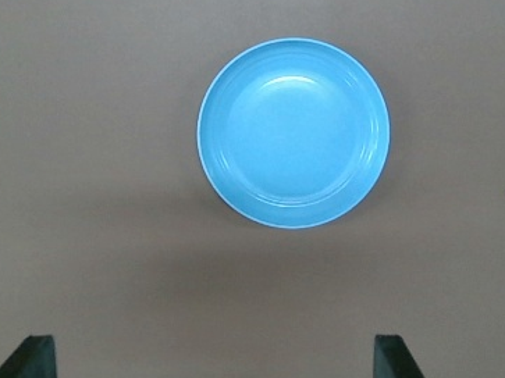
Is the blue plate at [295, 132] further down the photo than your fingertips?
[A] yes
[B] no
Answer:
B
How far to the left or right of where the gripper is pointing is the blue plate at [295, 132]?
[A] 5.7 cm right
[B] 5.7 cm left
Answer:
A
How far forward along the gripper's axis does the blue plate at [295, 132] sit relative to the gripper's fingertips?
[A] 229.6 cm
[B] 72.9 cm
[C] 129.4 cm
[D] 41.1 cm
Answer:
D
